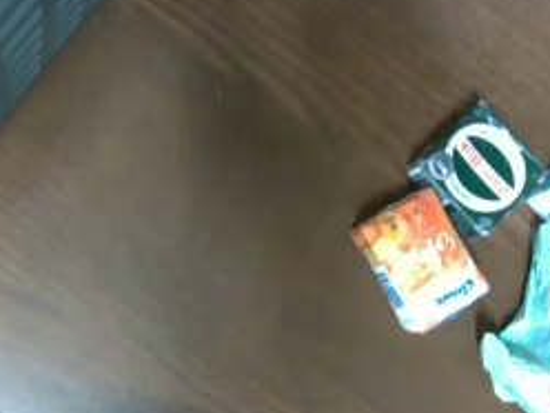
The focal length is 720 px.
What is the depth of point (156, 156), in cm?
44.5
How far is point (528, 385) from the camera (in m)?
0.438
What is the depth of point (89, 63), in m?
0.445
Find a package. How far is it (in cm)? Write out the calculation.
Position in the image: (411, 243)
Edges: (388, 207), (452, 316)
Size in the image = sqrt((452 - 388)^2 + (316 - 207)^2) = 126 px
Real size: about 7.6 cm
Depth = focal length * real size / size in the image = 720 * 7.6 / 126 = 43.4 cm
